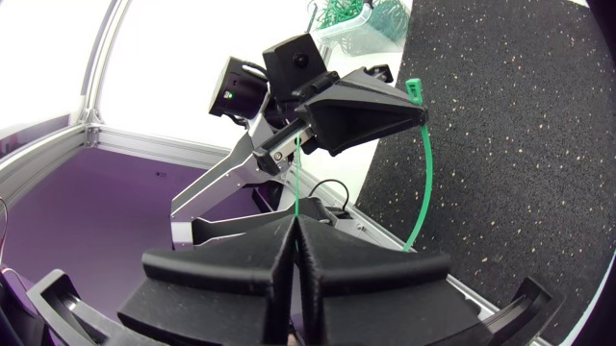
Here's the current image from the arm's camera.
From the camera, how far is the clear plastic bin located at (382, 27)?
approximately 398mm

